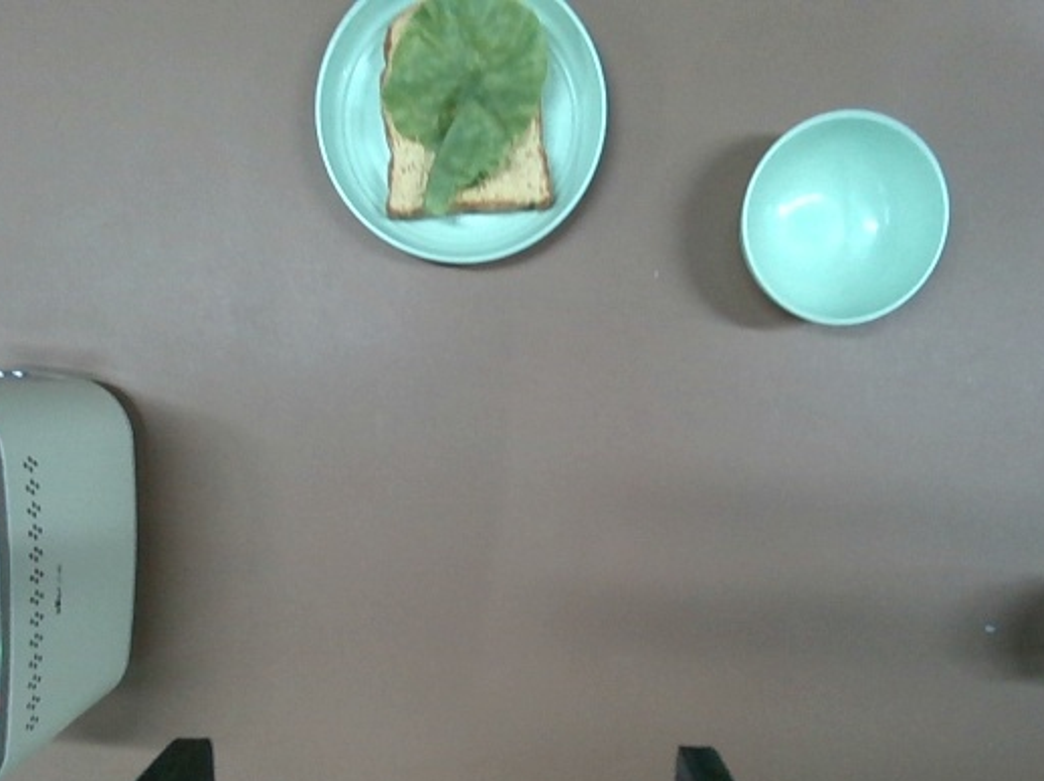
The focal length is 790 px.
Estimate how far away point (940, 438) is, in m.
0.58
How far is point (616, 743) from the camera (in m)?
0.62
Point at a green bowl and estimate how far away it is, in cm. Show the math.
Location: (845, 216)
Opposite edges: (845, 109), (845, 323)
Size in pixels = 323 - 109 = 214 px
Physical size ≈ 13.7 cm
Distance from the camera = focal length × physical size / size in pixels = 790 × 13.7 / 214 = 50.6 cm
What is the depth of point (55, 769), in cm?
63.0
